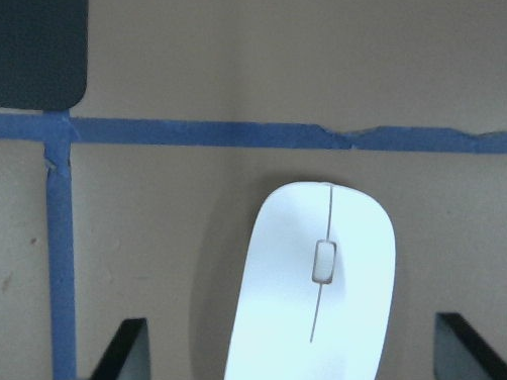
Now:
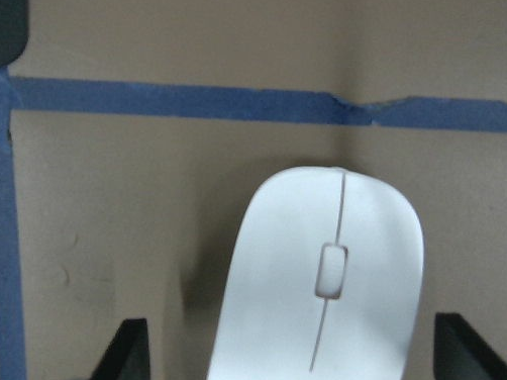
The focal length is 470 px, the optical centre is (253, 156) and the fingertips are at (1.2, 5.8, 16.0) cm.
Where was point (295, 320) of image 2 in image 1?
[297, 303]
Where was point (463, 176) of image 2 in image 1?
[424, 187]
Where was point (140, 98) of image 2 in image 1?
[172, 132]
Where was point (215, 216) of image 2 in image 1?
[232, 223]
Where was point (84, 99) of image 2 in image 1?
[128, 134]
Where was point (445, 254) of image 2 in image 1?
[414, 249]
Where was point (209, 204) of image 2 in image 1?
[227, 214]
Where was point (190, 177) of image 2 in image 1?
[211, 192]
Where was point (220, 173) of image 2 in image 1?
[235, 189]
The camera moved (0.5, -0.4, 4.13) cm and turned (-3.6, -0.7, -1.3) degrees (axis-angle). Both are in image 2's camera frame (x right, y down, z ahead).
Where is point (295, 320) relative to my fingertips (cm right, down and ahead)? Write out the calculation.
In image 1: (297, 303)
Lens distortion: small
Without the rotation = (297, 303) rotated by (3.6, 0.7, 1.3) degrees = (299, 272)
Disparity in y = 272 - 320 = -48 px
Pixels from centre = 272 - 156 = 116 px
Depth = (focal length * move down - pixels from centre * move ahead) / disparity = (470 * (-0.4) - 116 * 4.13) / (-48) = (-188 - 479.08) / (-48) = -667.08 / (-48) = 13.9 cm
Right of the camera = (x - centre x) * depth / focal length = (295 - 253) * 13.9 / 470 = 1.2 cm
Down from the camera = (y - centre y) * depth / focal length = (320 - 156) * 13.9 / 470 = 4.9 cm
Offset = (right, down, depth) - fingertips = (1.2, 4.9, 13.9) - (1.2, 5.8, 16.0) = (0.0, -0.9, -2.1) cm
Between the fingers? maybe
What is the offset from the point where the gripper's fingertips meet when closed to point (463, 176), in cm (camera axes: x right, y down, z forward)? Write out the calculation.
In image 1: (424, 187)
Lens distortion: small
Without the rotation = (424, 187) rotated by (3.6, 0.7, 1.3) degrees = (430, 161)
Disparity in x = 430 - 463 = -33 px
Pixels from centre = 430 - 253 = 177 px
Depth = (focal length * move right - pixels from centre * move ahead) / disparity = (470 * 0.5 - 177 * 4.13) / (-33) = (235 - 731.01) / (-33) = -496.01 / (-33) = 15.0 cm
Right of the camera = (x - centre x) * depth / focal length = (463 - 253) * 15.0 / 470 = 6.7 cm
Down from the camera = (y - centre y) * depth / focal length = (176 - 156) * 15.0 / 470 = 0.6 cm
Offset = (right, down, depth) - fingertips = (6.7, 0.6, 15.0) - (1.2, 5.8, 16.0) = (5.5, -5.2, -1.0) cm
Between the fingers? no
